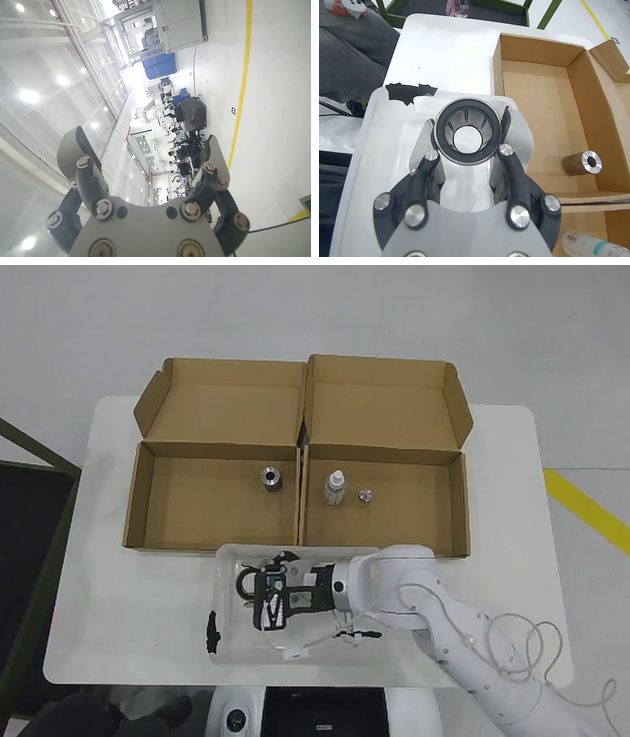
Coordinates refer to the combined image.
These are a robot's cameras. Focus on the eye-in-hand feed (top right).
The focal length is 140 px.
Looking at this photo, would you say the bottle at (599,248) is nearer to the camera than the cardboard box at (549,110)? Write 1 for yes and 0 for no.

1

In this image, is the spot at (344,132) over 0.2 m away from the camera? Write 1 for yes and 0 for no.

1

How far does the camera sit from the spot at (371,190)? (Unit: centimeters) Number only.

22.2

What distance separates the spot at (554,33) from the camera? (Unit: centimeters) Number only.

41.3

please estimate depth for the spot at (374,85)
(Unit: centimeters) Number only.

43.2

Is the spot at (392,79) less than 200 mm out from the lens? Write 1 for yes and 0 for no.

0

